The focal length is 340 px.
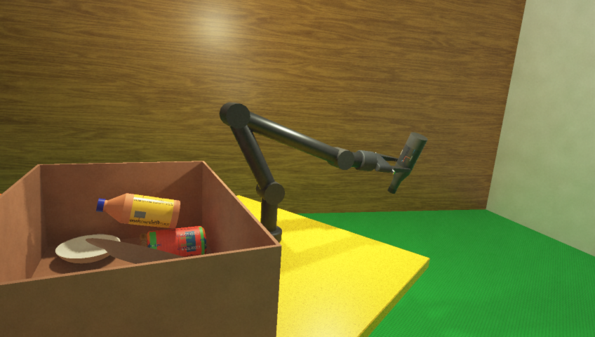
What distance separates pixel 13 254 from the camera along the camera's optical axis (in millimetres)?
635

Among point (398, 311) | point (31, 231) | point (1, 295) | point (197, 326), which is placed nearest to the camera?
point (1, 295)

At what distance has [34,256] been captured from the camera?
76.2 cm

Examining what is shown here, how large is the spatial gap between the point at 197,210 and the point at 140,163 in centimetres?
21.4

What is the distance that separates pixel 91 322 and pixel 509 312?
2.335m

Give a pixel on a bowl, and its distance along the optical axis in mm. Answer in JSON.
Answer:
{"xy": [83, 249], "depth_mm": 860}

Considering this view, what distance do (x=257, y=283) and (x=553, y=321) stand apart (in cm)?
228.5

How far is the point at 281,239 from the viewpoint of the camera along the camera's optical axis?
102.5 centimetres

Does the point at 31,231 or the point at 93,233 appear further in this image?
the point at 93,233

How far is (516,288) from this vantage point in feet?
7.567

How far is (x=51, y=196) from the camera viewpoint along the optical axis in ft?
2.795

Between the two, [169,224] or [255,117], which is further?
[255,117]

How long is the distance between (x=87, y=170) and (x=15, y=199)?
22.4 cm

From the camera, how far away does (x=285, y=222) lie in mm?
1163

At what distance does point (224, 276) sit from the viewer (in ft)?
1.466

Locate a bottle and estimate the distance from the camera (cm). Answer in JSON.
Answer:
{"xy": [142, 210], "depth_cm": 77.6}

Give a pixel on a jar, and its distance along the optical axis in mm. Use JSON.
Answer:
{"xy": [177, 241], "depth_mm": 798}

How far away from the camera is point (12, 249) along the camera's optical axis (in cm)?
62.9

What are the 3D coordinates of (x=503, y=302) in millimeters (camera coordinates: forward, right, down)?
(2128, 1297, 846)

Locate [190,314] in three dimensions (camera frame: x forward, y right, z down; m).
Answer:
(0.438, -0.139, 0.190)
